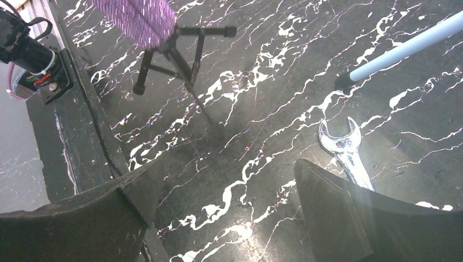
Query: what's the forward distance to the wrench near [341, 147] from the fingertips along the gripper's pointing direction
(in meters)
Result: 0.081m.
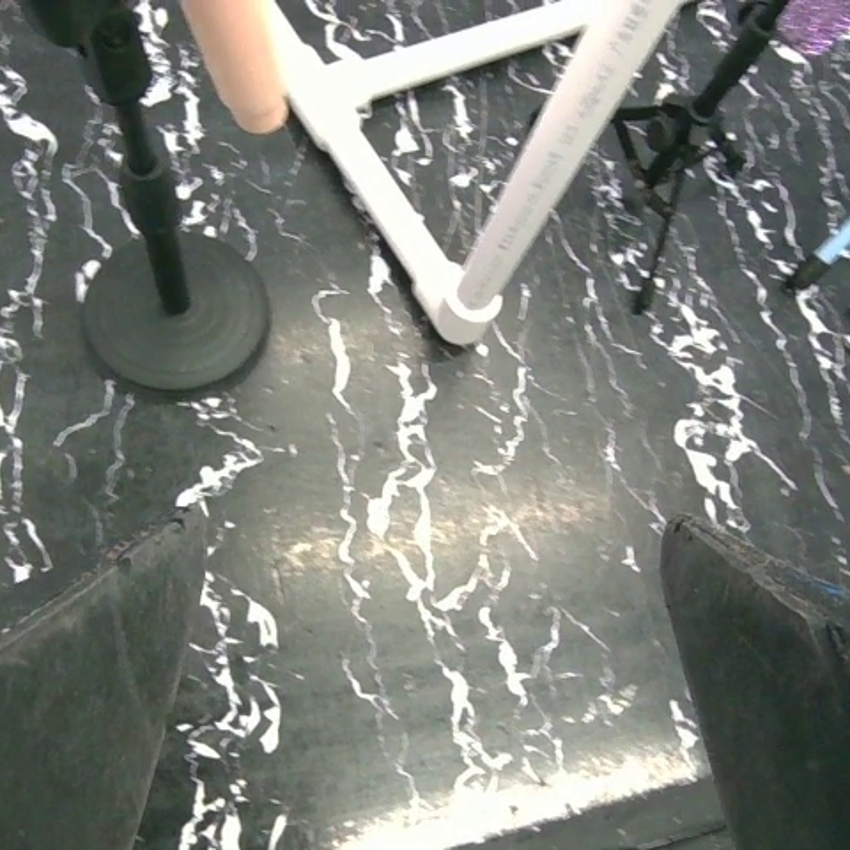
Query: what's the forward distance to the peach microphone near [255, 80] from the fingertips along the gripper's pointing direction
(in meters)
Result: 0.239m.
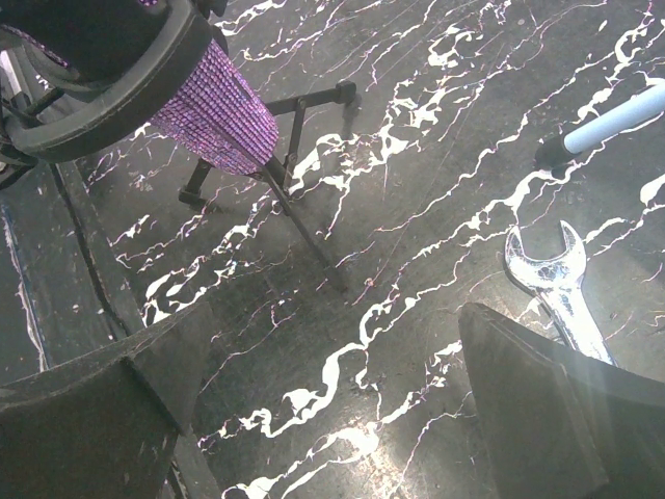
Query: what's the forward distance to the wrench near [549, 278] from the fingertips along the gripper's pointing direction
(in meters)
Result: 0.082m.
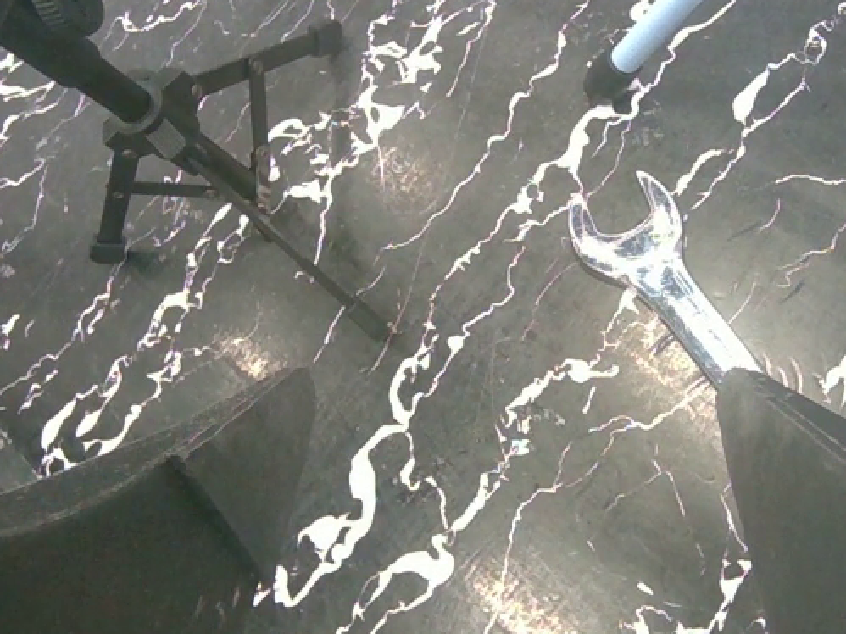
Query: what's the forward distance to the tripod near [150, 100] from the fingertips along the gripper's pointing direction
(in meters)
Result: 0.159m.
